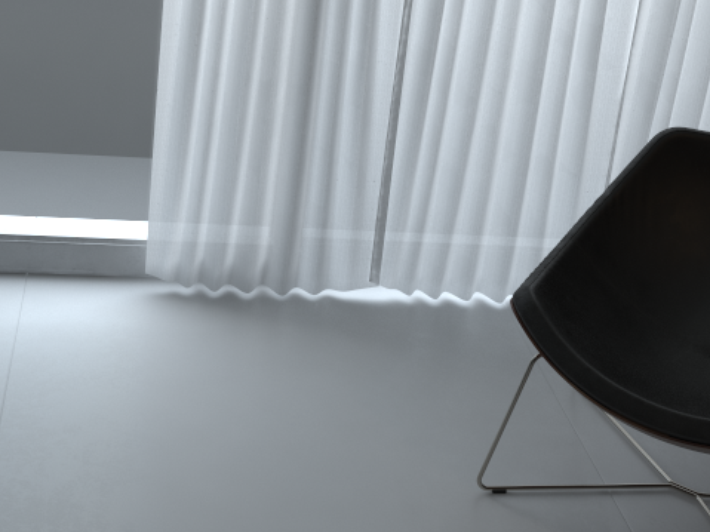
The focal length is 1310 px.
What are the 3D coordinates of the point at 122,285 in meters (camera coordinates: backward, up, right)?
(-3.50, -0.05, -0.62)

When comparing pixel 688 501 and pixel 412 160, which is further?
pixel 412 160

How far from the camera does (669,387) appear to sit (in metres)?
2.76

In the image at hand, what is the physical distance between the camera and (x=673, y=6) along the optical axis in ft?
10.9

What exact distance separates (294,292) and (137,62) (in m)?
0.75

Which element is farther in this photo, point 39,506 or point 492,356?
point 492,356

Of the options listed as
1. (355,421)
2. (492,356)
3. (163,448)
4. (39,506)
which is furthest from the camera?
(492,356)

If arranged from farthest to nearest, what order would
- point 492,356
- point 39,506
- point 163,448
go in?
point 492,356, point 163,448, point 39,506

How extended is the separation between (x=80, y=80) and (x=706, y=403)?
1718mm

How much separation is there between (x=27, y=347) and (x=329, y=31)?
1.07 metres

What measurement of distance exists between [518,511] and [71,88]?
60.4 inches

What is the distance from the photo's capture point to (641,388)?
2.70m

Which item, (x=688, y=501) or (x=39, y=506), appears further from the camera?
(x=688, y=501)

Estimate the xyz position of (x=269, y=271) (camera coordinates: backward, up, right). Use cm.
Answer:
(-355, -1, -23)

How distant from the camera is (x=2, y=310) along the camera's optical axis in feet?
10.8

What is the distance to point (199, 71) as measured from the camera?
326 centimetres

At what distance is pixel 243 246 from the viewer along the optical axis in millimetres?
3477

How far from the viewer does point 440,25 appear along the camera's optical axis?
3.32m

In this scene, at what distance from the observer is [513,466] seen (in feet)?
9.66

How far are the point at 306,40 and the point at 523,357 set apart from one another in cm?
98

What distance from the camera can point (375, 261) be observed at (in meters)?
3.56

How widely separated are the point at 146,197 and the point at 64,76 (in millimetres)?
401

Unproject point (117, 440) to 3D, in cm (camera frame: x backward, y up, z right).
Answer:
(-285, -37, -51)
